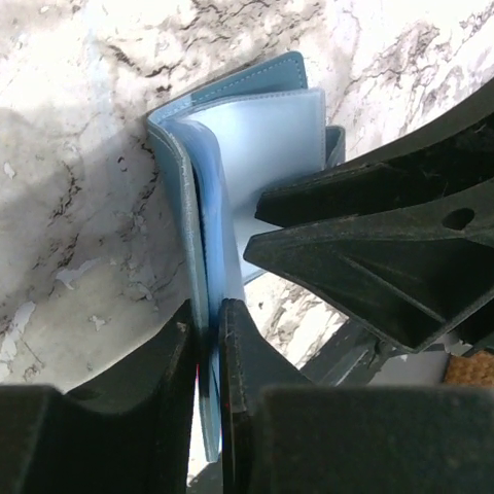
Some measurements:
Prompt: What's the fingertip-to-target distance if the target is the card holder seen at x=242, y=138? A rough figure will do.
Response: My estimate: 7 cm.

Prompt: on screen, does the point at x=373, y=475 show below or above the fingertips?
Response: The point at x=373, y=475 appears below the fingertips in the frame.

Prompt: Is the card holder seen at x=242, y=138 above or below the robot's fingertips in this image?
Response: In the image, the card holder seen at x=242, y=138 is above the robot's fingertips.

